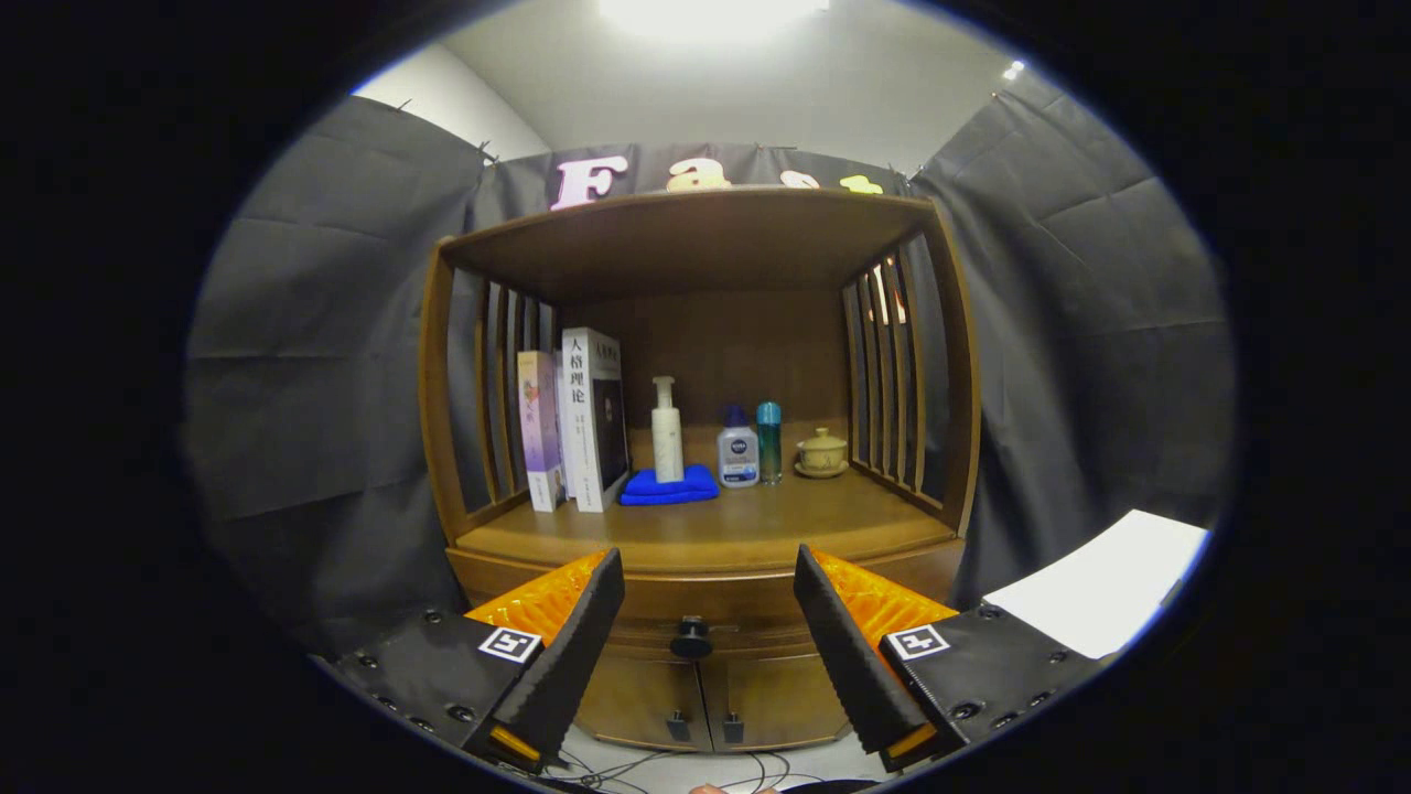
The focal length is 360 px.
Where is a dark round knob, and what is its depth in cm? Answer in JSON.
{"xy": [688, 643], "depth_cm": 24.1}
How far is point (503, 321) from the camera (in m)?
0.434
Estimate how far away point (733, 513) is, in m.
0.426
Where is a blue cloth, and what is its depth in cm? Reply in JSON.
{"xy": [644, 492], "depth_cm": 47.3}
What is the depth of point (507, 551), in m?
0.306
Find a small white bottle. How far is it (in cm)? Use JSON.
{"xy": [736, 442], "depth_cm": 52.7}
